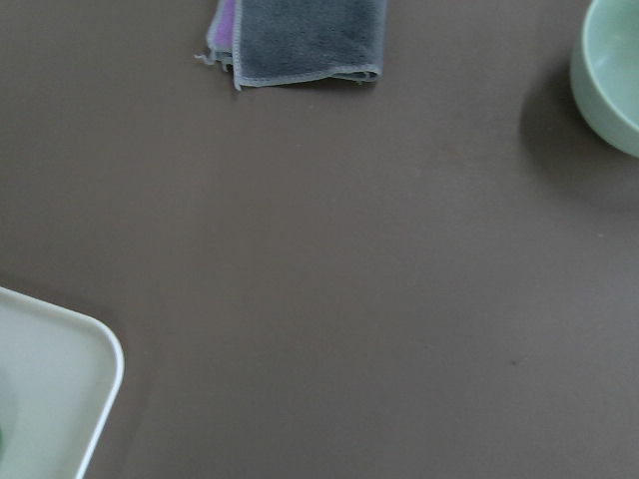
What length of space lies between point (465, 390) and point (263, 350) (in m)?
0.128

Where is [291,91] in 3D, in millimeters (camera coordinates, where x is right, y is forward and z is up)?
(-22, 335, 107)

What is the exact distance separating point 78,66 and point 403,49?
244 mm

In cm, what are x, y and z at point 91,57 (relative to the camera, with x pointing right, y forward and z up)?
(-17.3, 34.8, 13.7)

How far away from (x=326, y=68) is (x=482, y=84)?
4.42 inches

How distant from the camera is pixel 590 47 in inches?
12.14

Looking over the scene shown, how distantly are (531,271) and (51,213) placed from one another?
0.326 meters

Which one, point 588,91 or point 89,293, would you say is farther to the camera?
point 89,293

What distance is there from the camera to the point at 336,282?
0.301 metres

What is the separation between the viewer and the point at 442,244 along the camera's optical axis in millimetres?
305

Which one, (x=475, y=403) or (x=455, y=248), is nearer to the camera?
(x=475, y=403)

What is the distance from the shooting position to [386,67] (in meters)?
0.337

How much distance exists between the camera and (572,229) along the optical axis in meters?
0.304

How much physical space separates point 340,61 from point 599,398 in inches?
10.82

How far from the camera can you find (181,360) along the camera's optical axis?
0.963 ft

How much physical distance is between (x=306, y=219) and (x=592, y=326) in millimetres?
195

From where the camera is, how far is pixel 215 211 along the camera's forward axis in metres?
0.316

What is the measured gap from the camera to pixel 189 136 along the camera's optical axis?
0.330 meters

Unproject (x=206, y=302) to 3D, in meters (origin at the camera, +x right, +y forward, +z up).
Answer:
(-0.075, 0.302, -0.042)

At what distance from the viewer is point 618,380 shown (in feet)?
0.923

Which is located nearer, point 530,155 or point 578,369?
point 578,369
